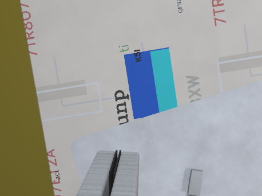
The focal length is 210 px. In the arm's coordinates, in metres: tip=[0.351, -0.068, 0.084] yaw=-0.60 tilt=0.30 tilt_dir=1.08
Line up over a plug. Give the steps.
Plug: pixel (195, 183)
Spot straight below the gripper: (140, 132)
Gap right in the picture ≈ 0.067 m
Gap up in the picture ≈ -0.056 m
Picture right, in the arm's axes = (cos(yaw), sin(yaw)) = (cos(-0.60), sin(-0.60)) = (0.825, -0.565)
Picture up, in the arm's axes = (-sin(yaw), cos(yaw)) = (0.565, 0.825)
Move = gap right × picture right + gap up × picture up = 0.067 × (0.825, -0.565) + (-0.056) × (0.565, 0.825) = (0.024, -0.084) m
Goal = tip + move = (0.351, -0.068) + (0.024, -0.084) = (0.375, -0.152) m
Distance to move = √(0.024² + (-0.084)²) = 0.087 m
Lined up already (within 0.02 m)? 0.087 ≥ 0.02, so no
